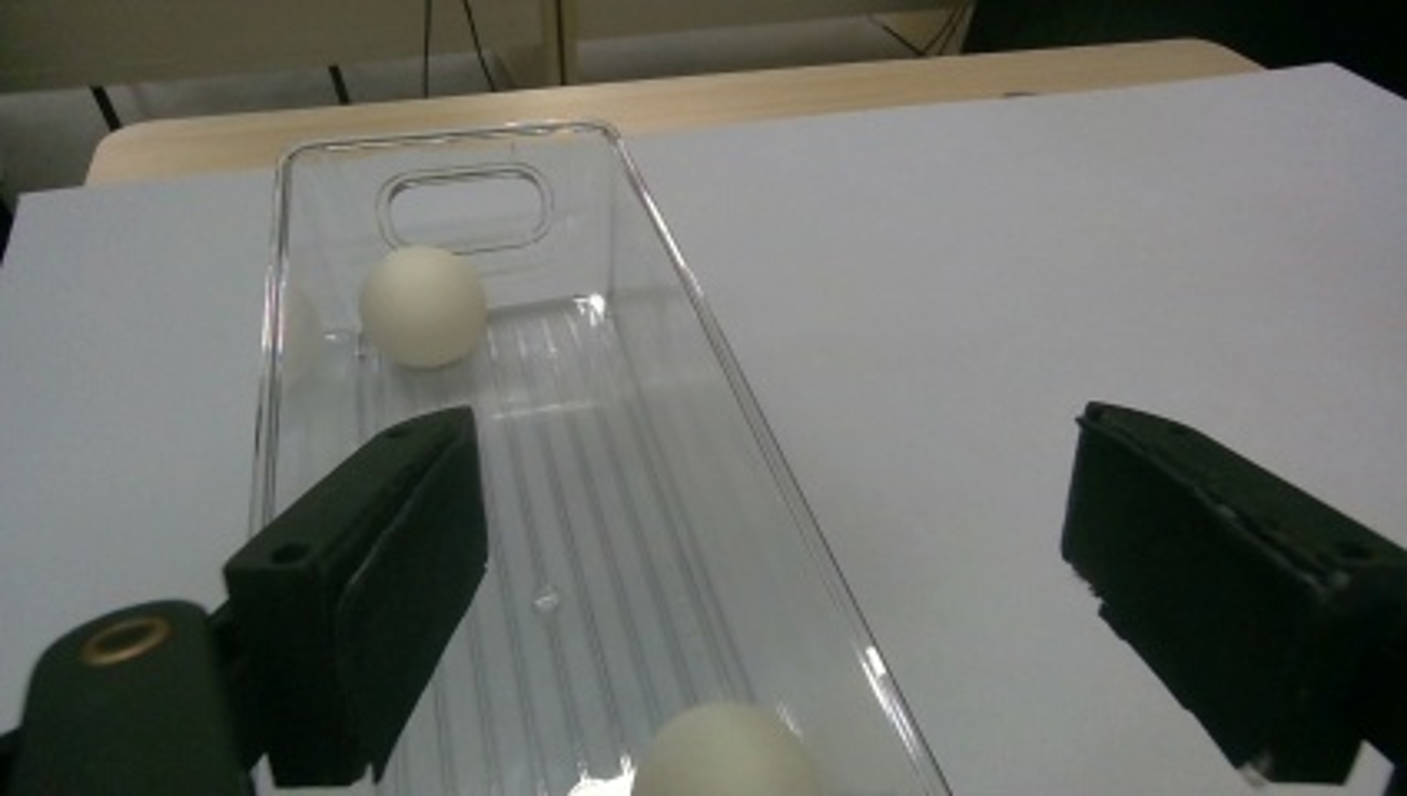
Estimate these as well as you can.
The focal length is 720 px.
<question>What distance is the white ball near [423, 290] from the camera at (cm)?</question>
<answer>Somewhere near 23.7cm.</answer>
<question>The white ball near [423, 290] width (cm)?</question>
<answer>Around 4.0cm, I'd say.</answer>
